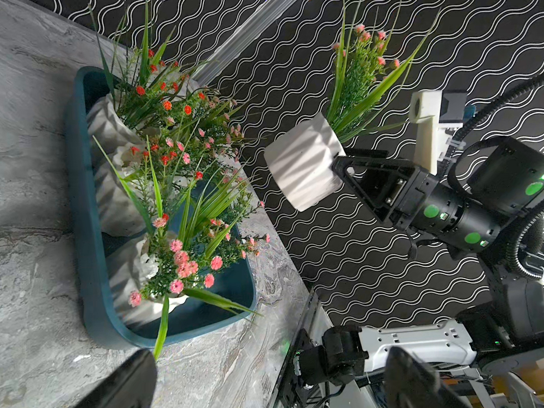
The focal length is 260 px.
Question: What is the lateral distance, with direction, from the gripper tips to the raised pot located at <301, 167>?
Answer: right: 3.4 cm

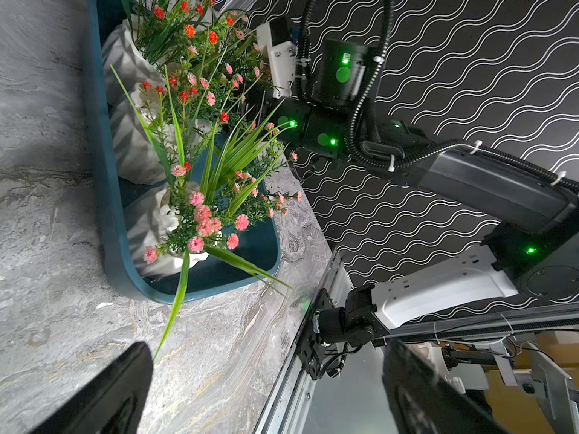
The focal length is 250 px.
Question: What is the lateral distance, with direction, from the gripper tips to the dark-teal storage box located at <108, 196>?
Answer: left: 14.2 cm

